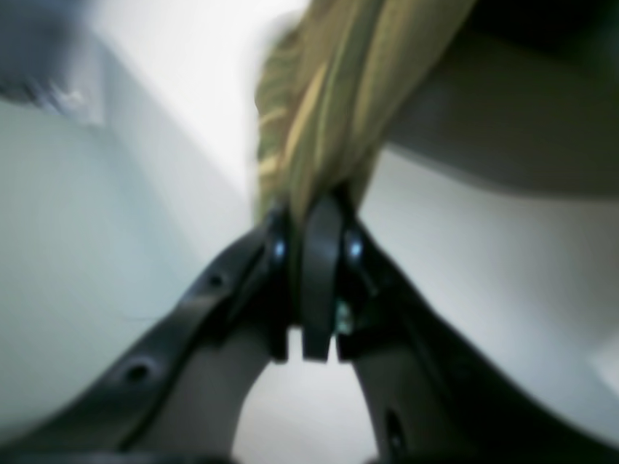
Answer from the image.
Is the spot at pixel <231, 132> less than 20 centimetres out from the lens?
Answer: Nope
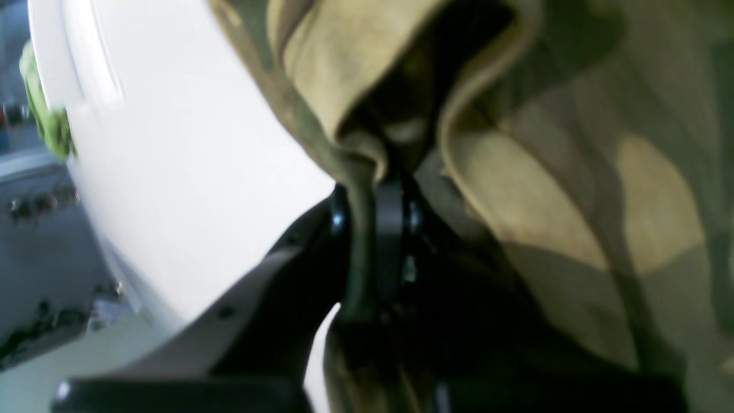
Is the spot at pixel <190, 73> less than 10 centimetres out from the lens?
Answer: Nope
